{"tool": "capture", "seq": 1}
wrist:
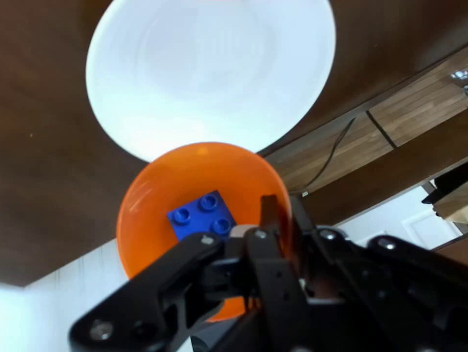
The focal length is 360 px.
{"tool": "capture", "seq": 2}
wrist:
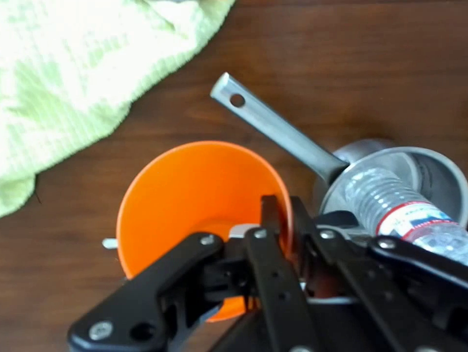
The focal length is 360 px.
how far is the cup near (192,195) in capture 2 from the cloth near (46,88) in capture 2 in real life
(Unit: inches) 9.9
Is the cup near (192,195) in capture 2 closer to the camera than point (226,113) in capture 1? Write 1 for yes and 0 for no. 1
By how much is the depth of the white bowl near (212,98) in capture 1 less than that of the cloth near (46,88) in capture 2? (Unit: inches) 5.2
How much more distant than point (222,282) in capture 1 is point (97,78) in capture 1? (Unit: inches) 2.0
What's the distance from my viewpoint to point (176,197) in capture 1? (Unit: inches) 7.5
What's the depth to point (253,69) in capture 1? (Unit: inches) 8.6
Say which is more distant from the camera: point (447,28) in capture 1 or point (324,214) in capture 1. point (324,214) in capture 1
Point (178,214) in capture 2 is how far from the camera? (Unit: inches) 7.8
